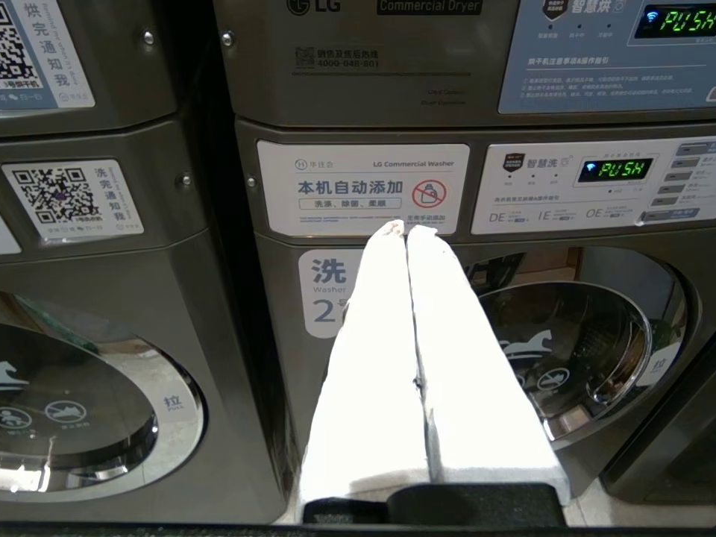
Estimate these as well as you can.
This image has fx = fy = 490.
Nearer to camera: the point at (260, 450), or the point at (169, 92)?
The point at (169, 92).
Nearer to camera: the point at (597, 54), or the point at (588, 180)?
The point at (597, 54).
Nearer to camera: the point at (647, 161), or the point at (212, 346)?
The point at (647, 161).
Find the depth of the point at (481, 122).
~42.7 cm.
